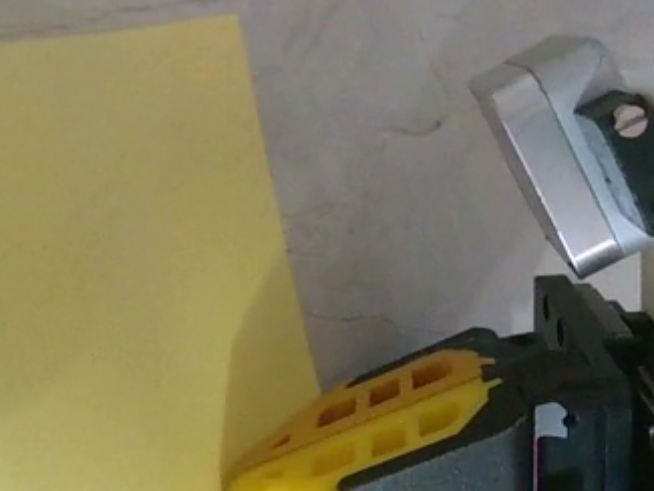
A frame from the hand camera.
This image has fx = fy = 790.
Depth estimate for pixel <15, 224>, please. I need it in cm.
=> 14.4 cm
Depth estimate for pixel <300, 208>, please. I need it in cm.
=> 19.1 cm
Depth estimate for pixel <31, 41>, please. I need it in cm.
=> 14.4 cm
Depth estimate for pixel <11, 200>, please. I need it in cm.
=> 14.4 cm
